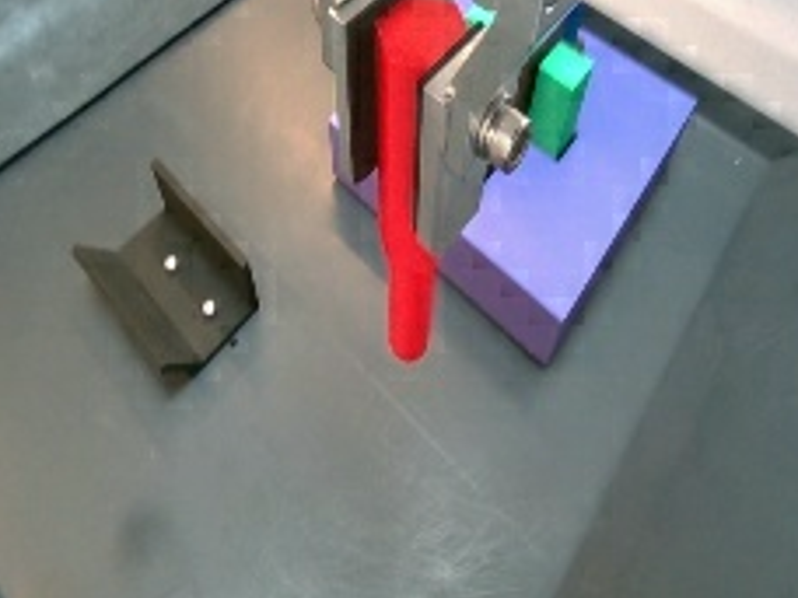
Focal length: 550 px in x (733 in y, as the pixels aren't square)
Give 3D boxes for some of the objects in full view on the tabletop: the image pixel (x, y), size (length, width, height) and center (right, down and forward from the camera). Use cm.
- black metal bracket: [180, 285]; [12.1, 8.7, 4.5]; [-18.4, -1.3, 42.7] cm

